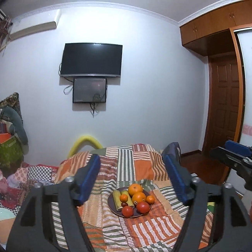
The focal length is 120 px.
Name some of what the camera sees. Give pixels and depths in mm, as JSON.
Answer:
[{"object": "striped bedspread", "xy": [144, 166], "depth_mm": 712}]

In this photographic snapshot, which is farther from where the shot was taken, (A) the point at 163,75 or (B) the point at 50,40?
(A) the point at 163,75

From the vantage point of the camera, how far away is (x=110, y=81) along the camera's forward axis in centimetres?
139.2

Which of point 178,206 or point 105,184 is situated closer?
point 178,206

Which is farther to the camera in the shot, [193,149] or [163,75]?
[193,149]

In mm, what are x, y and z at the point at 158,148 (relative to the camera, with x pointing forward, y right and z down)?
(1807, 505, 354)

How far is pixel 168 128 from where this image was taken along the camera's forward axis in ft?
5.847

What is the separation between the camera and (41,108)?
1.198 metres

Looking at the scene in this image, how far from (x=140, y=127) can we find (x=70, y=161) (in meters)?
1.127

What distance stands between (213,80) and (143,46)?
1.468m

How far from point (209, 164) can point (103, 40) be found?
8.587 ft

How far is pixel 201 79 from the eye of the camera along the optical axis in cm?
180.8

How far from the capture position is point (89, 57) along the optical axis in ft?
3.895

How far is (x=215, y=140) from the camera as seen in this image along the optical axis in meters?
1.742

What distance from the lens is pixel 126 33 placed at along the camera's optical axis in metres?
1.284

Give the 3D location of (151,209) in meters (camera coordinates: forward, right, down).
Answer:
(0.397, 0.100, 0.346)

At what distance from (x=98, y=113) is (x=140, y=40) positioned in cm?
118.2

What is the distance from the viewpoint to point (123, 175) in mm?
645
